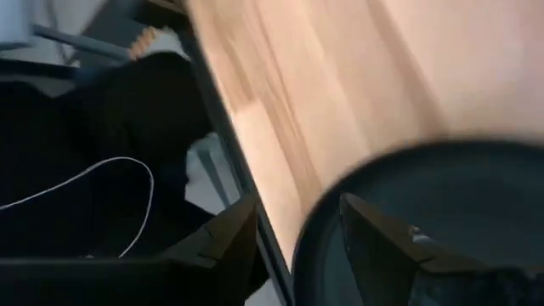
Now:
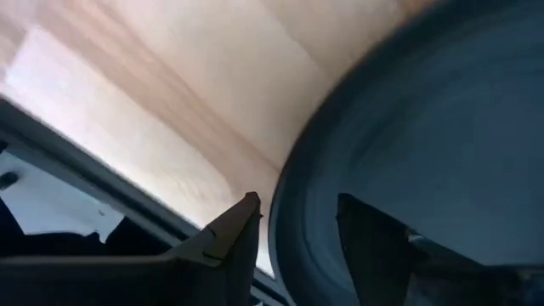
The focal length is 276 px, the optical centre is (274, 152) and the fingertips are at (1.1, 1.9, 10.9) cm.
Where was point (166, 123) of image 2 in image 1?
[286, 158]
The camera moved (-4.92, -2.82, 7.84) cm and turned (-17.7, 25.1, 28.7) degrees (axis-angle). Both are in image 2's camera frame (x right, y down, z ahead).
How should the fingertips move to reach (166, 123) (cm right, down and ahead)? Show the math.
In image 1: (286, 158)
Lens distortion: small
Without the rotation = (286, 158) rotated by (17.7, -25.1, -28.7) degrees = (140, 95)
Parallax in y = 95 - 123 = -28 px
Pixels from centre = 95 - 152 = -57 px
Depth = (focal length * move down - pixels from centre * move ahead) / parallax = (276 * (-2.82) - (-57) * 7.84) / (-28) = (-778.32 - (-446.88)) / (-28) = -331.44 / (-28) = 11.8 cm
Right of the camera = (x - centre x) * depth / focal length = (166 - 274) * 11.8 / 276 = -4.6 cm
Down from the camera = (y - centre y) * depth / focal length = (123 - 152) * 11.8 / 276 = -1.2 cm
From the fingertips = (right, down, depth) - fingertips = (-4.6, -1.2, 11.8) - (1.1, 1.9, 10.9) = (-5.7, -3.1, 0.9) cm
Between the fingers? no
